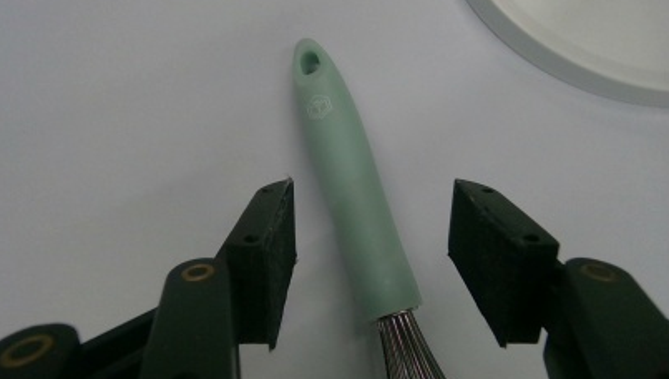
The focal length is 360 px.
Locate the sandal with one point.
not in frame

Give a pixel on a whisk, and its distance along the optical axis in centimeters.
<357, 205>, 13 centimeters

